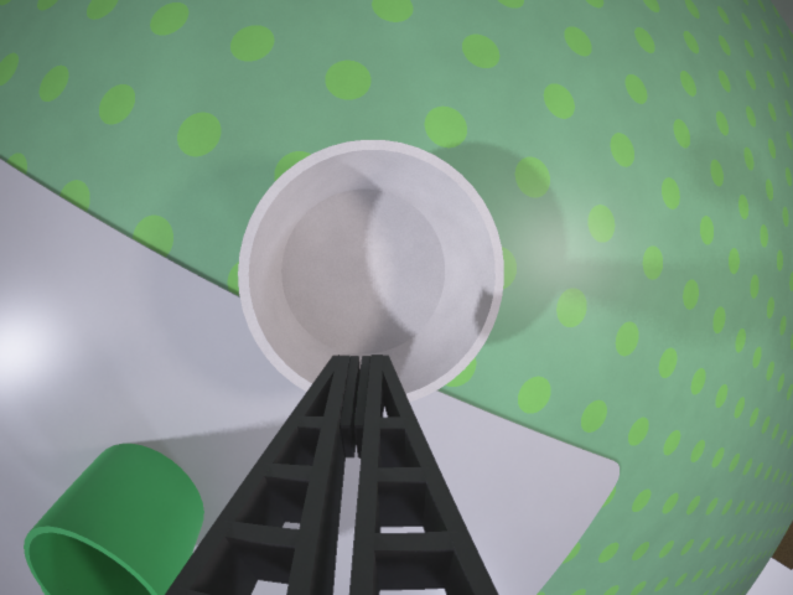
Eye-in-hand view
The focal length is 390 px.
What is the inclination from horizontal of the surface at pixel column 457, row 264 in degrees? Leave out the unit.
75
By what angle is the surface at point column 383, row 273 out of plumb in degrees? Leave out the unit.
90
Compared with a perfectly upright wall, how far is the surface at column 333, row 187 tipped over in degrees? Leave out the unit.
16
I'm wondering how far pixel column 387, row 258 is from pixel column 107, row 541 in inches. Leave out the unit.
6.7
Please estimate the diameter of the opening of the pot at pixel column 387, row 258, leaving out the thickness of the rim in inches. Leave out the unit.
3.6
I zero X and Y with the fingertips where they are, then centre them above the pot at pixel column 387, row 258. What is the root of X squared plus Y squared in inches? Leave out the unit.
1.0
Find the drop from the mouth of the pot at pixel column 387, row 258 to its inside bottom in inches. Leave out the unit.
1.4
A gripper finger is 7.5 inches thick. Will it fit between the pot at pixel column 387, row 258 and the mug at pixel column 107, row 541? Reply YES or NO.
NO
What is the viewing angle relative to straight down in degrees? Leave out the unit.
13
